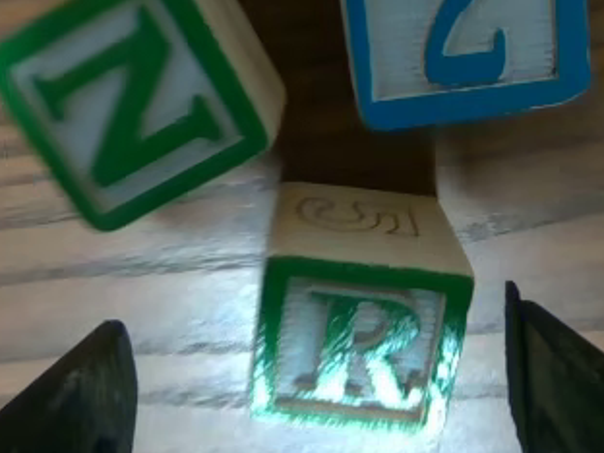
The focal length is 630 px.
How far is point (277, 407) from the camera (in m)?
0.093
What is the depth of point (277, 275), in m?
0.088
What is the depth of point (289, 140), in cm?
11.4
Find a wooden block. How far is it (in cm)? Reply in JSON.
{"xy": [370, 281], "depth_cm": 8.8}
